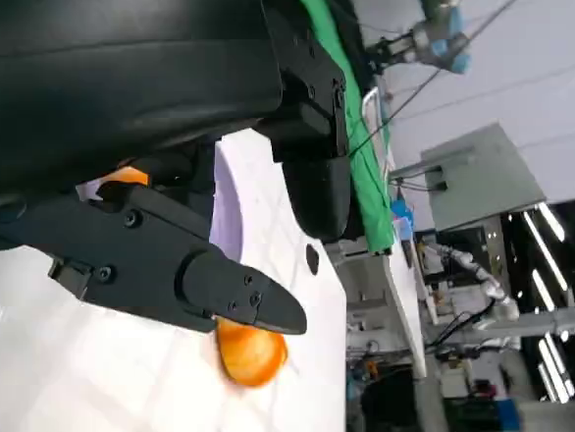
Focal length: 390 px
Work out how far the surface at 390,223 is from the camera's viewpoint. The depth is 1.056 m.
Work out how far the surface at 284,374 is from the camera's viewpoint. The depth is 0.490 m.
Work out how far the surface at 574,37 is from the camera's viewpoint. The depth is 1.807 m.
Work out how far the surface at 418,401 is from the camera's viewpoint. The depth is 2.395 m.
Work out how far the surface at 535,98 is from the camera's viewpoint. The depth is 2.000 m.
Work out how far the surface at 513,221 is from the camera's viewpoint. The depth is 4.707 m.
